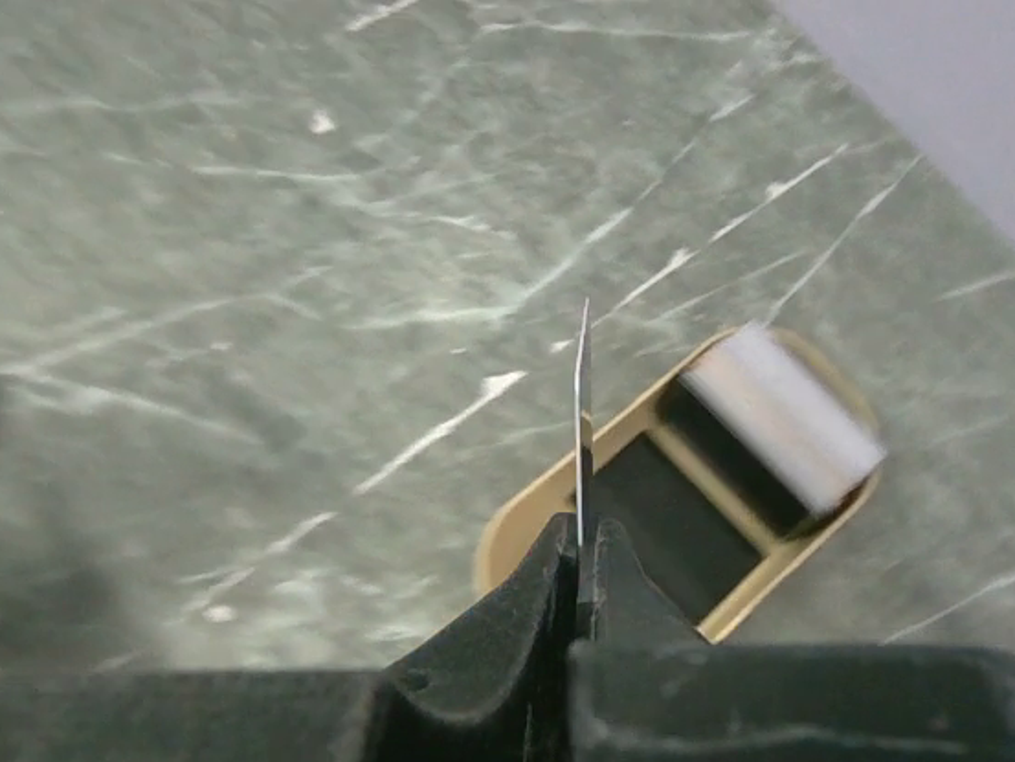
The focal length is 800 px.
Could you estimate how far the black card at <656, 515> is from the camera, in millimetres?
384 millimetres.
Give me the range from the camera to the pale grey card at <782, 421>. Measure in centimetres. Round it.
34 centimetres.
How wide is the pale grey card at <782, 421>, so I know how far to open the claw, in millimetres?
45 millimetres.
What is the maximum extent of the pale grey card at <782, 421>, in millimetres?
84 millimetres.
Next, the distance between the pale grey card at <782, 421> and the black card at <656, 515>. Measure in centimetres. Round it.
8 centimetres.
